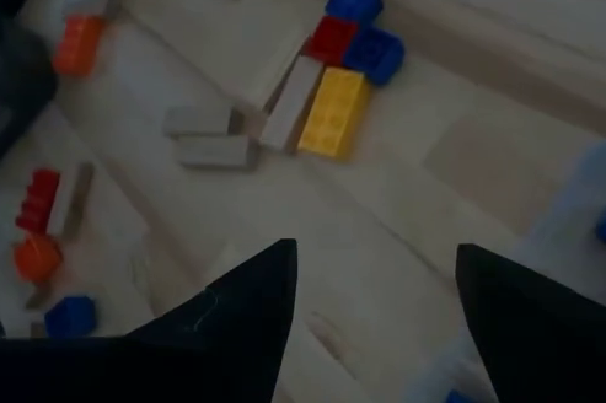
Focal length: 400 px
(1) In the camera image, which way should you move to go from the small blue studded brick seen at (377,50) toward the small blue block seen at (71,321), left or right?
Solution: left
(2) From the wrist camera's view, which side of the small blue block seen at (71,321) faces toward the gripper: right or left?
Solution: right
